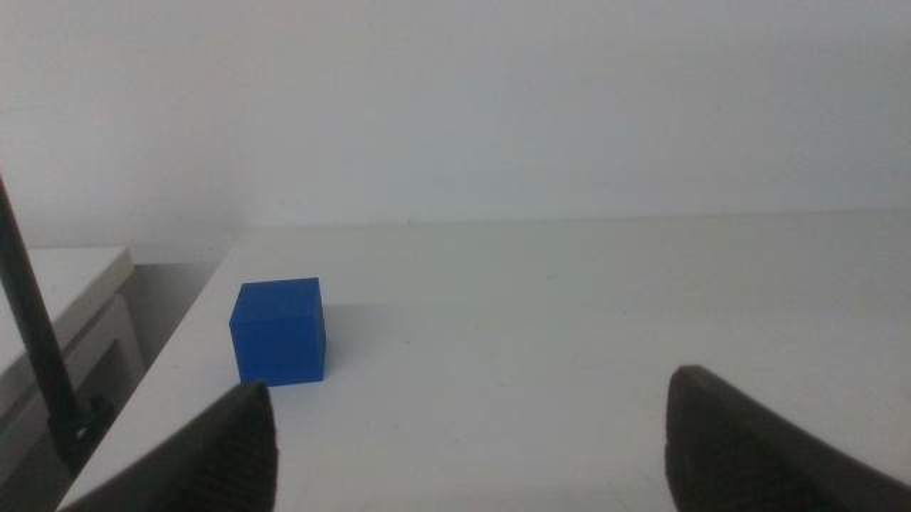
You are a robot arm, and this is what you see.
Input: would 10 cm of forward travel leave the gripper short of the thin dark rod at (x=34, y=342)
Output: yep
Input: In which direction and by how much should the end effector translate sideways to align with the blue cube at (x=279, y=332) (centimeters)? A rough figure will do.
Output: left by 11 cm
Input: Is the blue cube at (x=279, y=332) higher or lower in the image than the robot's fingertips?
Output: higher
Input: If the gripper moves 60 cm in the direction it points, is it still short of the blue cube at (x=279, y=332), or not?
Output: nope
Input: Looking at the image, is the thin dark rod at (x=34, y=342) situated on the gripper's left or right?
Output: left
